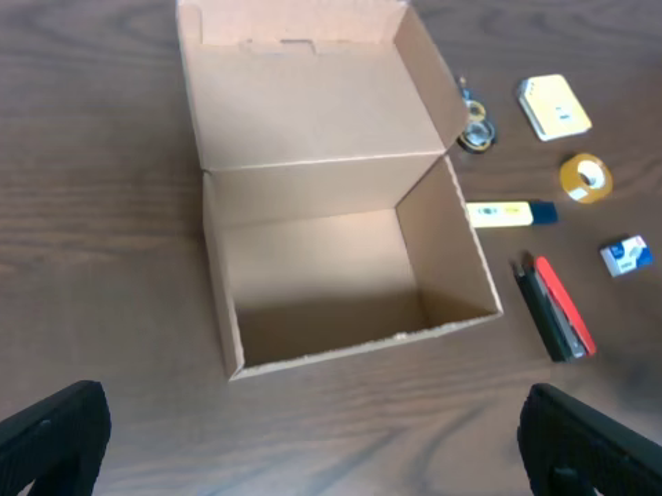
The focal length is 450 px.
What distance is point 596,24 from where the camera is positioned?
654 mm

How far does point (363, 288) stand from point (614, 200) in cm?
34.3

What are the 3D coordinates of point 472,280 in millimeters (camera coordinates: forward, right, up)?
(349, 108, -25)

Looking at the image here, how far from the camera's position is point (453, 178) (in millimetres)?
354

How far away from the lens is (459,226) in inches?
13.91

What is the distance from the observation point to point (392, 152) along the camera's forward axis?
35.0 cm

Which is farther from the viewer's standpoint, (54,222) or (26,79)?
(26,79)

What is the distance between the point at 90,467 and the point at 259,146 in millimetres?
263

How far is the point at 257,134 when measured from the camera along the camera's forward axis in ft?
1.072

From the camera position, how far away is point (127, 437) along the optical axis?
1.046 feet

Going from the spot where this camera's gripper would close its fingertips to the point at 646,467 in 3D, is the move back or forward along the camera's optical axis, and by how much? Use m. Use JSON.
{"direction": "back", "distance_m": 0.032}

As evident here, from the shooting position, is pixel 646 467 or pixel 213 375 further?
pixel 213 375

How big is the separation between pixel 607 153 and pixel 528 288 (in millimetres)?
243

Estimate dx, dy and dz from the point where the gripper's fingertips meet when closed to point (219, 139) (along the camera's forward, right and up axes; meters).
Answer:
(0.221, -0.074, 0.111)

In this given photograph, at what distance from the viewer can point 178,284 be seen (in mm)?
366

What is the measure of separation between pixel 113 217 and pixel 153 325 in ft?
0.328

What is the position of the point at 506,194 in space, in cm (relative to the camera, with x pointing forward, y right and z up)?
(49.6, 19.1, 5.8)

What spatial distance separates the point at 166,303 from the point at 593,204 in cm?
47.7

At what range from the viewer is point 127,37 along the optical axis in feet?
1.422

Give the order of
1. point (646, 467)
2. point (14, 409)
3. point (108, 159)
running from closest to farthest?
point (646, 467), point (14, 409), point (108, 159)

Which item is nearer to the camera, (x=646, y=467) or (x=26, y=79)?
(x=646, y=467)

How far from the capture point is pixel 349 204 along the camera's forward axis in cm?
41.1

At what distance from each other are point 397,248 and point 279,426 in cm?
19.4

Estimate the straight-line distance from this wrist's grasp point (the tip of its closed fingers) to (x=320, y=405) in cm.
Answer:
28.6

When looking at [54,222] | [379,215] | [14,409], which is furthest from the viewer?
[379,215]

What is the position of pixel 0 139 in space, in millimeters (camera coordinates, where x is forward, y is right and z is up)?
(365, -281, 92)

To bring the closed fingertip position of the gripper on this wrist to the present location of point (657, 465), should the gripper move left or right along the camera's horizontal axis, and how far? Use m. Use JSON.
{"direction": "right", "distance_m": 0.050}
